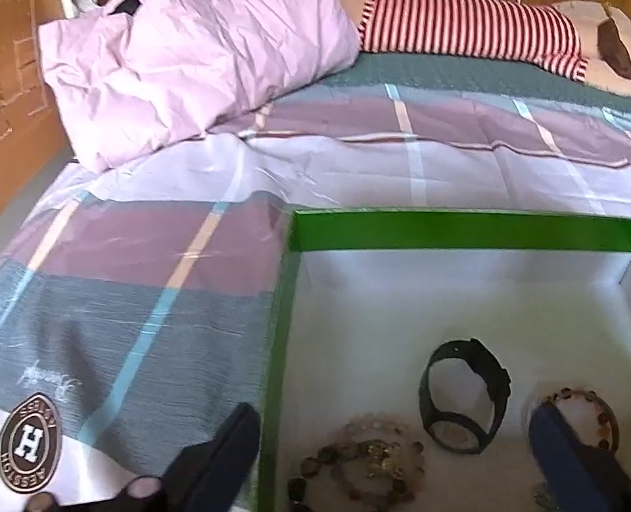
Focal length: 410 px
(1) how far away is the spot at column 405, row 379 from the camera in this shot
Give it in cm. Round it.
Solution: Close to 25 centimetres.
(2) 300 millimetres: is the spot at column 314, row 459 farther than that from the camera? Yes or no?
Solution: No
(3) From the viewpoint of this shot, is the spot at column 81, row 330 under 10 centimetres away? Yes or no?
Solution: No
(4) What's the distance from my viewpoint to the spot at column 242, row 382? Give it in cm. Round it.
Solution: 26 centimetres.
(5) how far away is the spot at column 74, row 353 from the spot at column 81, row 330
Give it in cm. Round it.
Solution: It comes to 3 centimetres.
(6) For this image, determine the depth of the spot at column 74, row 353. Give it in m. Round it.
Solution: 0.28 metres.
